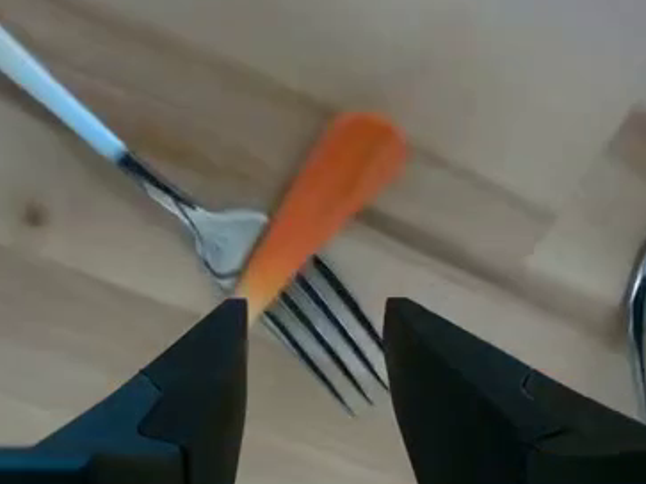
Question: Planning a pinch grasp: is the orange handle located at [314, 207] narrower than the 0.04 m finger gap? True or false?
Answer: True

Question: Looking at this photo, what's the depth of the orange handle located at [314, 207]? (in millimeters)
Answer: Roughly 132 mm

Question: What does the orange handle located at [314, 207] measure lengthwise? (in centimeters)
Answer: Roughly 4.9 cm

